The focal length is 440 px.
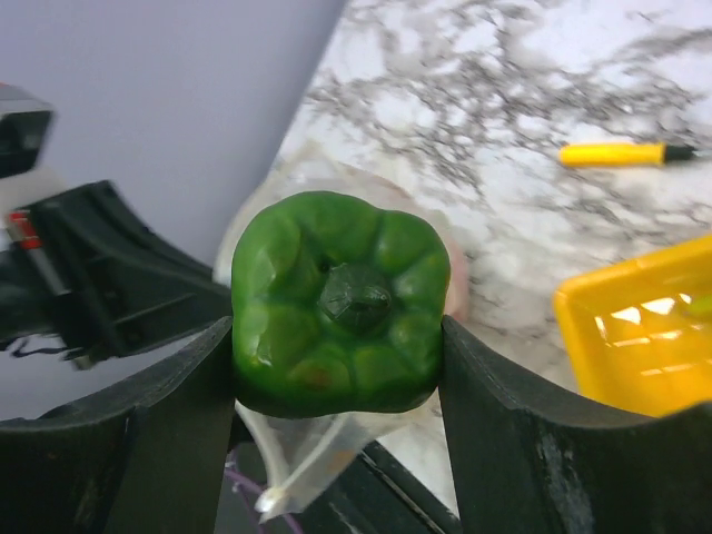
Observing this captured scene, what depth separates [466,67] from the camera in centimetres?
50.2

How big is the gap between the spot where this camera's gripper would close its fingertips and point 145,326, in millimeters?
167

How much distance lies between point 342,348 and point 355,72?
1.944ft

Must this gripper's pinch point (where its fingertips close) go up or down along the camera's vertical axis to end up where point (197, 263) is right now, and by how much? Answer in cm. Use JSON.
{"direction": "up", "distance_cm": 2.4}

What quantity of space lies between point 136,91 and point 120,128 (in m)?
0.054

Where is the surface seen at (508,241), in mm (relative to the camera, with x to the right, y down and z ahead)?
(146, -27, 426)

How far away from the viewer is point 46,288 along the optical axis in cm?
23.6

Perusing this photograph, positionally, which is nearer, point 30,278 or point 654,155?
point 30,278

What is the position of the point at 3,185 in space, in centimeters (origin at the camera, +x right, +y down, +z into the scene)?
(-19.1, -4.5, 23.2)

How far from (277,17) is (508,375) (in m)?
0.719

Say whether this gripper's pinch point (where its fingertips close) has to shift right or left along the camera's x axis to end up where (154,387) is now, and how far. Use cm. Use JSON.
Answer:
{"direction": "left", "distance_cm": 3.5}

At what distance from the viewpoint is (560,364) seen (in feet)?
1.222

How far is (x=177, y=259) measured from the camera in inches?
10.40

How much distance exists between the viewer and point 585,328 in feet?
1.074

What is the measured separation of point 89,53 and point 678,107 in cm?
63.7

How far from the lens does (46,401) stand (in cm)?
67.8

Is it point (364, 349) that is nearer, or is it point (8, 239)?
point (364, 349)

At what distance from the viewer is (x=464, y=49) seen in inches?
20.08

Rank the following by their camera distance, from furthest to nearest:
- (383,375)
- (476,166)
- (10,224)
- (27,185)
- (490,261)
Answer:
(476,166)
(490,261)
(27,185)
(10,224)
(383,375)

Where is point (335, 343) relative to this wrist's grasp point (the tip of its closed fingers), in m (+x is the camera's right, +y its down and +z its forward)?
(0.000, 0.000, -0.033)

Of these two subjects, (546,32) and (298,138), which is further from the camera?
(298,138)

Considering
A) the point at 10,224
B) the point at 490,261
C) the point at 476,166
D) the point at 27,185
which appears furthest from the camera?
the point at 476,166

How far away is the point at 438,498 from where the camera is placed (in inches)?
16.34

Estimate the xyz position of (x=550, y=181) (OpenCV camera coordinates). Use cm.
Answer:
(18.1, -8.3, 41.1)

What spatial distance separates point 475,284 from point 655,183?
0.573ft

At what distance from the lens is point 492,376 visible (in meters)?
0.091

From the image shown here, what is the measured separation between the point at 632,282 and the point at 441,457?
238 mm
